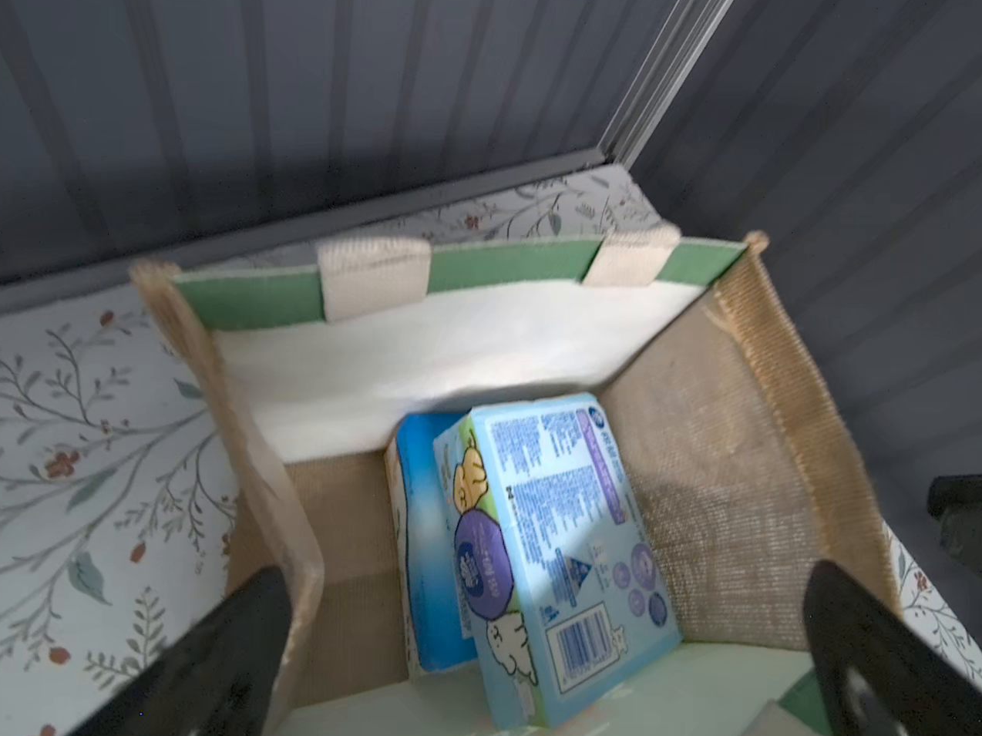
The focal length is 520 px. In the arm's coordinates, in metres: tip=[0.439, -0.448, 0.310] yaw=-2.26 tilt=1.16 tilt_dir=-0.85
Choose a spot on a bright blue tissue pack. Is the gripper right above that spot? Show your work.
Bright blue tissue pack: at (439, 638)
Where the gripper would land: (375, 682)
Gap right in the image ≈ 0.024 m
Gap up in the image ≈ 0.015 m
Image right, in the arm's axes = (cos(yaw), sin(yaw)) = (cos(-2.26), sin(-2.26)) = (-0.636, -0.772)
Image up, in the arm's axes = (-sin(yaw), cos(yaw)) = (0.772, -0.636)
Move = gap right × image right + gap up × image up = 0.024 × (-0.636, -0.772) + 0.015 × (0.772, -0.636) = (-0.004, -0.028) m
Target = tip + move = (0.439, -0.448) + (-0.004, -0.028) = (0.435, -0.476) m
Length of the move = √((-0.004)² + (-0.028)²) = 0.028 m
Lined up (within 0.02 m)? 0.028 ≥ 0.02, so no
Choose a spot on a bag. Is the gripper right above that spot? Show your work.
Bag: at (650, 320)
Where the gripper would land: (375, 682)
Gap right in the image ≈ 0.100 m
Gap up in the image ≈ 0.146 m
Image right, in the arm's axes = (cos(yaw), sin(yaw)) = (cos(-2.26), sin(-2.26)) = (-0.636, -0.772)
Image up, in the arm's axes = (-sin(yaw), cos(yaw)) = (0.772, -0.636)
Move = gap right × image right + gap up × image up = 0.100 × (-0.636, -0.772) + 0.146 × (0.772, -0.636) = (0.049, -0.170) m
Target = tip + move = (0.439, -0.448) + (0.049, -0.170) = (0.488, -0.618) m
Length of the move = √(0.049² + (-0.170)²) = 0.177 m
Lined up (within 0.02 m)? 0.177 ≥ 0.02, so no
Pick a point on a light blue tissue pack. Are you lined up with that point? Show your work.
Light blue tissue pack: at (563, 593)
Where the gripper would land: (375, 682)
Gap right in the image ≈ 0.070 m
Gap up in the image ≈ 0.028 m
Image right, in the arm's axes = (cos(yaw), sin(yaw)) = (cos(-2.26), sin(-2.26)) = (-0.636, -0.772)
Image up, in the arm's axes = (-sin(yaw), cos(yaw)) = (0.772, -0.636)
Move = gap right × image right + gap up × image up = 0.070 × (-0.636, -0.772) + 0.028 × (0.772, -0.636) = (-0.023, -0.072) m
Target = tip + move = (0.439, -0.448) + (-0.023, -0.072) = (0.416, -0.520) m
Length of the move = √((-0.023)² + (-0.072)²) = 0.076 m
Lined up (within 0.02 m)? 0.076 ≥ 0.02, so no
